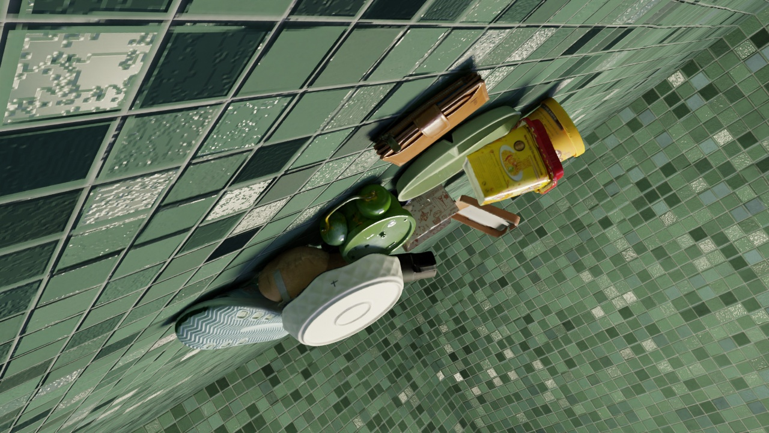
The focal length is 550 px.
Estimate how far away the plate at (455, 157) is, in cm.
86.4
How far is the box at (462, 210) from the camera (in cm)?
119.8
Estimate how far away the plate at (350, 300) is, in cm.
84.5
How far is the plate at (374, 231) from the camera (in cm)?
94.2
